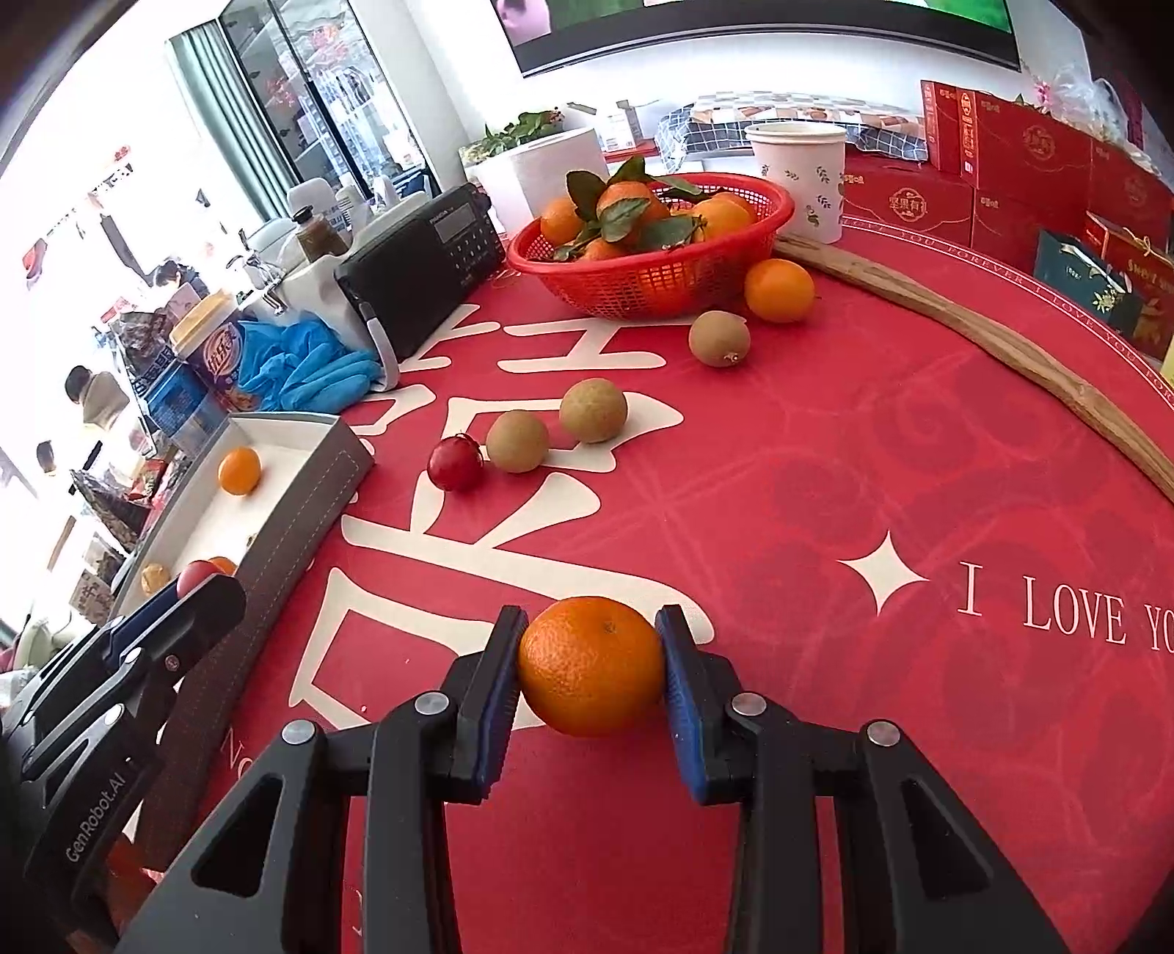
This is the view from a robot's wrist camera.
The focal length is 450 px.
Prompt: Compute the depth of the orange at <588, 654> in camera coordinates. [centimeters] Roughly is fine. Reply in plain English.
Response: The orange at <588, 654> has a depth from the camera of 10 centimetres.

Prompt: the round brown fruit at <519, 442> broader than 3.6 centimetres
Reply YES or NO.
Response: NO

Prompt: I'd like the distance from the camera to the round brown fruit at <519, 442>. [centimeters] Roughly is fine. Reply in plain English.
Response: The camera sees the round brown fruit at <519, 442> at a depth of 17 centimetres.

